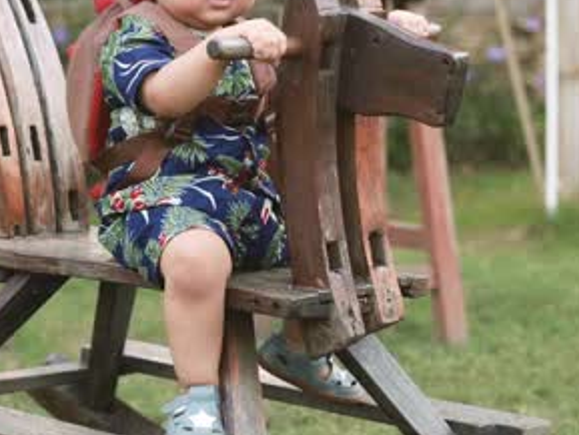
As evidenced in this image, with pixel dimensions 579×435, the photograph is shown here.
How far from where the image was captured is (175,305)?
2.80 m

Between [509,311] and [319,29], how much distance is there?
3.20 meters

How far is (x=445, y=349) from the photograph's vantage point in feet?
17.1

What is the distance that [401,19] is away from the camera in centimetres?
293

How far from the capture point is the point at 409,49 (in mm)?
2587

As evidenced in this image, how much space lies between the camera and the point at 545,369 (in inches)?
190

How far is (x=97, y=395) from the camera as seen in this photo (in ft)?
12.5

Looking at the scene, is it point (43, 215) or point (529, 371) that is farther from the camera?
point (529, 371)

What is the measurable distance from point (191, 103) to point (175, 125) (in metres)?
0.18

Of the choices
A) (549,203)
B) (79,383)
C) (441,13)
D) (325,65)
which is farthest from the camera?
(441,13)

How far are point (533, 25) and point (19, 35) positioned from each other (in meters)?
6.99

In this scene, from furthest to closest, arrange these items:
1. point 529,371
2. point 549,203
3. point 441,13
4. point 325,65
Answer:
1. point 441,13
2. point 549,203
3. point 529,371
4. point 325,65

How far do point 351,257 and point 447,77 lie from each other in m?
0.41

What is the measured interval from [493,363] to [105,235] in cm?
217

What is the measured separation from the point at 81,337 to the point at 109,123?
2.43m

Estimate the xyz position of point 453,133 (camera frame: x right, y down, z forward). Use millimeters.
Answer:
(965, -494, 9839)

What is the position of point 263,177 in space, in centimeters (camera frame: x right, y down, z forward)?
(-5, -7, 303)

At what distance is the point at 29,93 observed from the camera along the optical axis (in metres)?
3.45

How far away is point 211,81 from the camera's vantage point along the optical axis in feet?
8.99

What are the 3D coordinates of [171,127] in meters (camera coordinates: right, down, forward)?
(-0.21, -0.16, 2.95)

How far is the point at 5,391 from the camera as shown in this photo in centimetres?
361

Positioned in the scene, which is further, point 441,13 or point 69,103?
point 441,13

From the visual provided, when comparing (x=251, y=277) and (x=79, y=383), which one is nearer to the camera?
(x=251, y=277)
